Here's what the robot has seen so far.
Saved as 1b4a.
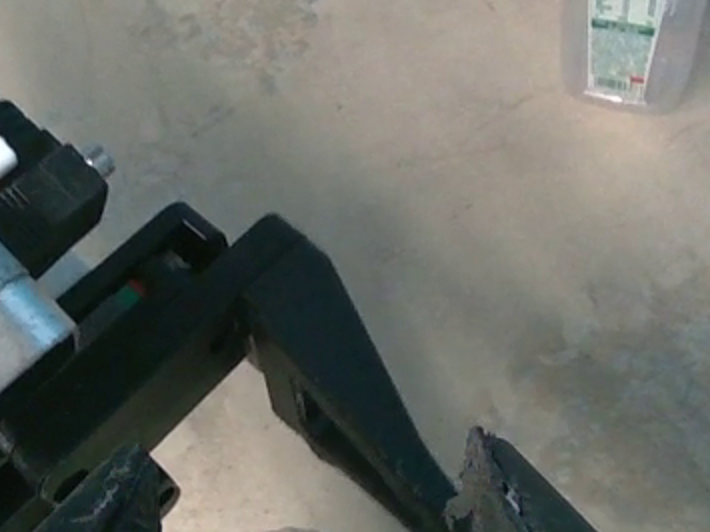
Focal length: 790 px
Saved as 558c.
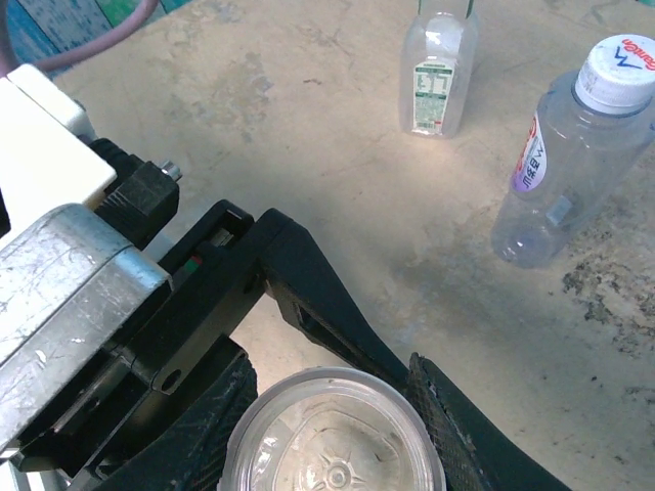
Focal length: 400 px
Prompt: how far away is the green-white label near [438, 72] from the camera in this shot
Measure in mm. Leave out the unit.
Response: 323

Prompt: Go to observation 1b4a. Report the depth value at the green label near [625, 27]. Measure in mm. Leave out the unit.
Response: 341

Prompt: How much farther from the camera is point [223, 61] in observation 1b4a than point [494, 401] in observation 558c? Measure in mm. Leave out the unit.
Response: 175

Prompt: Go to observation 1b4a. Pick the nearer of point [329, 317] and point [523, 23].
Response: point [329, 317]

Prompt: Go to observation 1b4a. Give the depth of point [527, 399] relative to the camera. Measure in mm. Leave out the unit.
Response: 326

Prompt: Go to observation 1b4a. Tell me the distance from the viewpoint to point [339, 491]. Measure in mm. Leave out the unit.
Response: 319

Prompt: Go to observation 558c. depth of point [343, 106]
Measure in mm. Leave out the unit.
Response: 428

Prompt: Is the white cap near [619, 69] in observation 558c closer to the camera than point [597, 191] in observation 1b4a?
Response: Yes

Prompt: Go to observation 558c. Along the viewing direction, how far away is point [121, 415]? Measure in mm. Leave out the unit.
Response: 125

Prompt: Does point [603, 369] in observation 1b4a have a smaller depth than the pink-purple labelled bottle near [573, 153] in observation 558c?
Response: No

